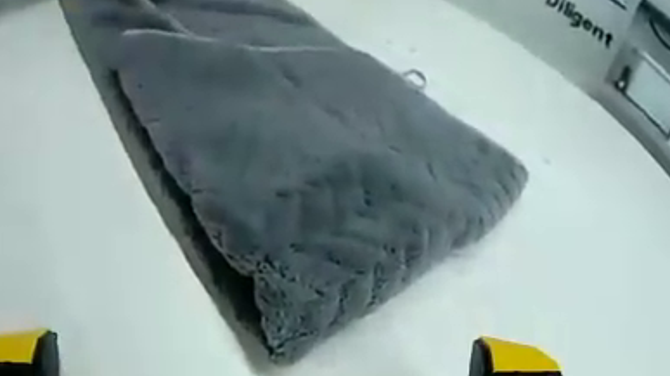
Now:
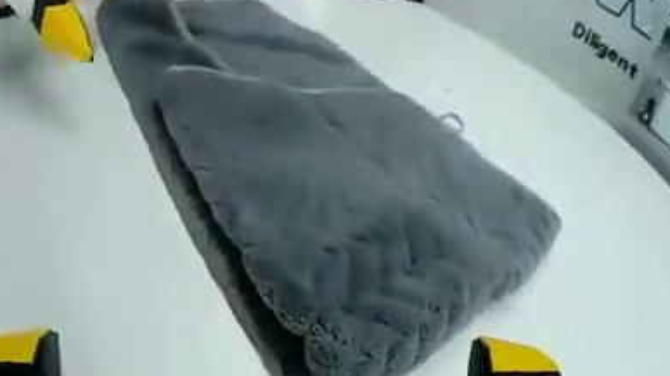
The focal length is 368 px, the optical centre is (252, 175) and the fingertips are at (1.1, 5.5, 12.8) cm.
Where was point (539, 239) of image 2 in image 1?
[505, 190]
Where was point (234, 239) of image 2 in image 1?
[184, 187]
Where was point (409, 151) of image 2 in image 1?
[368, 104]
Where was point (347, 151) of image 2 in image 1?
[303, 104]
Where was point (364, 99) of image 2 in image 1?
[323, 56]
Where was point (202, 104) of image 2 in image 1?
[156, 62]
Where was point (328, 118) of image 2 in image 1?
[285, 74]
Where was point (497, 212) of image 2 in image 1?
[461, 163]
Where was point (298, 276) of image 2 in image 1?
[248, 218]
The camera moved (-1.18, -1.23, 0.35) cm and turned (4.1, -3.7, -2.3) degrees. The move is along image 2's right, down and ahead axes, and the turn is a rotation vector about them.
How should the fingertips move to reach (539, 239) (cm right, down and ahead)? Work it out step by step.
In image 1: (505, 190)
Lens distortion: too large to triangulate
Depth ≈ 19.4 cm
Right of the camera ≈ 19.8 cm
Down from the camera ≈ 4.5 cm
From the fingertips = (right, down, depth) - fingertips = (19.8, 4.5, 19.4) - (1.1, 5.5, 12.8) = (18.7, -1.0, 6.6) cm
Is that point where the fingertips would close? no
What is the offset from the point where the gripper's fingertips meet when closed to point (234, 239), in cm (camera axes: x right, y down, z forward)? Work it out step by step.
In image 1: (184, 187)
Lens distortion: small
Without the rotation = (184, 187) rotated by (-4.1, 3.7, 2.3) degrees = (207, 211)
Parallax in y = 211 - 239 = -28 px
Pixels from centre = 211 - 175 = 36 px
Depth = (focal length * move down - pixels from centre * move ahead) / parallax = (368 * (-1.23) - 36 * 0.35) / (-28) = (-452.64 - 12.6) / (-28) = -465.24 / (-28) = 16.6 cm
Right of the camera = (x - centre x) * depth / focal length = (234 - 252) * 16.6 / 368 = -0.8 cm
Down from the camera = (y - centre y) * depth / focal length = (239 - 175) * 16.6 / 368 = 2.9 cm
From the fingertips = (right, down, depth) - fingertips = (-0.8, 2.9, 16.6) - (1.1, 5.5, 12.8) = (-1.9, -2.6, 3.8) cm
Is that point where the fingertips would close? no
